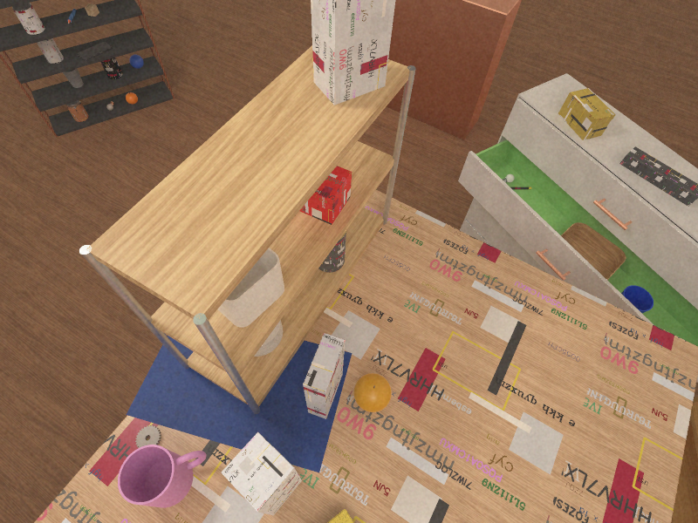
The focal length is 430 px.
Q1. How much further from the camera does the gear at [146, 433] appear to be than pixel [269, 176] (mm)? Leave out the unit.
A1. 202

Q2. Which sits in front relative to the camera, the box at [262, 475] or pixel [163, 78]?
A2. box at [262, 475]

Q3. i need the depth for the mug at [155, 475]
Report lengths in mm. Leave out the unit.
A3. 720

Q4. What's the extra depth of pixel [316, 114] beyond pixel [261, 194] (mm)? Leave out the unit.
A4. 81

